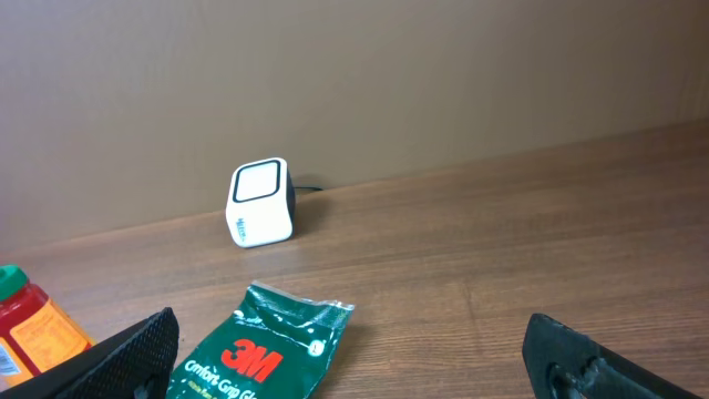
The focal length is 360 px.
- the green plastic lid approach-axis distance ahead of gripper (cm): 12
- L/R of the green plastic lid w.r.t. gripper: left
